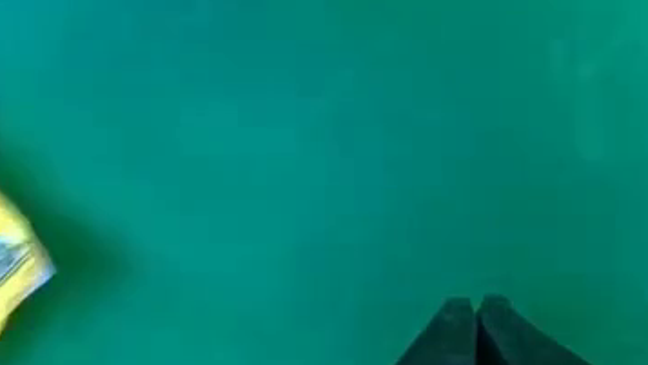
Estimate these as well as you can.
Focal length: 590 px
- Could you tell me how far apart the surface at [20, 242] and the surface at [271, 224] really are? Roughly is fine.
- The Euclidean distance from the surface at [20, 242] to the surface at [271, 224] measures 56mm.
- What's the distance from my viewpoint to the surface at [331, 231]? Roughly is fine.
- The depth of the surface at [331, 231] is 129mm.
- Could you estimate how far the surface at [113, 226] is from the camera? Roughly is fine.
- The image puts the surface at [113, 226] at a depth of 147mm.
